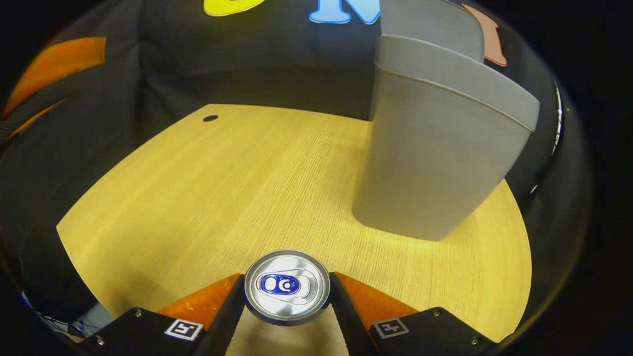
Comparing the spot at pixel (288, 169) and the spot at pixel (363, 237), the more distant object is the spot at pixel (288, 169).
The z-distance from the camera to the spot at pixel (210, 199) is 31.2 centimetres.
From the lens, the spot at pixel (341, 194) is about 35.2 centimetres away.
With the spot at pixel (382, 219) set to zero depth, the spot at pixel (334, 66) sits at 21.1 centimetres.
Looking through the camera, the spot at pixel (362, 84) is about 51.3 centimetres away.
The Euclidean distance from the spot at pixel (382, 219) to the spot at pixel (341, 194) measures 9.6 centimetres.
